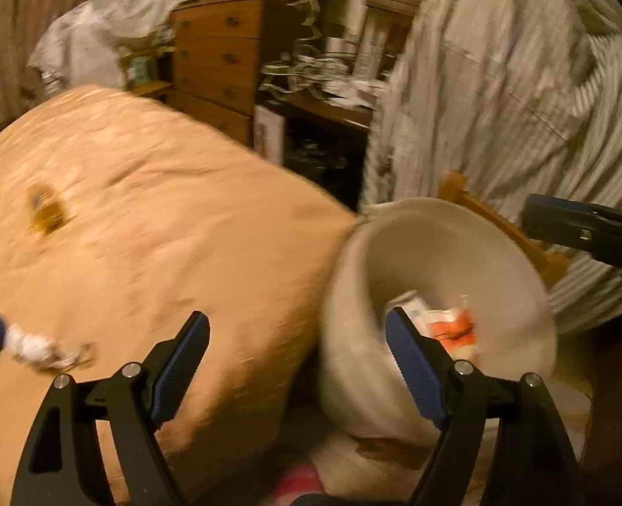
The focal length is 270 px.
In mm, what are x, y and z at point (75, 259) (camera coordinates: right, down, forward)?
(-235, 9, 192)

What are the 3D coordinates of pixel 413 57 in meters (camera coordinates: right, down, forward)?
(0.274, -0.503, 0.525)

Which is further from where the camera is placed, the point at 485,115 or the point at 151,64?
the point at 151,64

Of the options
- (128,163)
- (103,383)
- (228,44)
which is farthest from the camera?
(228,44)

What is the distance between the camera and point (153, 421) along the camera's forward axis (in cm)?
5.5

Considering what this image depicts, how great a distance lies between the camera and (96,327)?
0.161 metres

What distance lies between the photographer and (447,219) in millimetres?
301

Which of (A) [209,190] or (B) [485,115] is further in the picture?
(B) [485,115]

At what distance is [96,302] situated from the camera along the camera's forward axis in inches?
6.83

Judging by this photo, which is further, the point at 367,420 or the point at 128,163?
the point at 128,163

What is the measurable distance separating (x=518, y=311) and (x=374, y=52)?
3.226ft

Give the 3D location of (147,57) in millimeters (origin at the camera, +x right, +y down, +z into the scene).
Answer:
(-1070, -1294, 1178)

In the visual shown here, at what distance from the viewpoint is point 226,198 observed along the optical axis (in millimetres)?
272

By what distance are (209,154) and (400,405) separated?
0.345 m

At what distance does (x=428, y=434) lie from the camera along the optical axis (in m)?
0.139

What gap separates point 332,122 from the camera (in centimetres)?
77.2

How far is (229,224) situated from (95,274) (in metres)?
0.143

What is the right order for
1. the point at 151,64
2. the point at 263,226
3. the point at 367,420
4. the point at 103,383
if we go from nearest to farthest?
1. the point at 103,383
2. the point at 367,420
3. the point at 263,226
4. the point at 151,64

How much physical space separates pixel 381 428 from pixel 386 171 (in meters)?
0.688

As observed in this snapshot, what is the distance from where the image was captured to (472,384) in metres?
0.065

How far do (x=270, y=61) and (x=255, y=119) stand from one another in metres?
0.284

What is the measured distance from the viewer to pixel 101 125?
37.9 centimetres

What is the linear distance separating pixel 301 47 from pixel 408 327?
1.157m
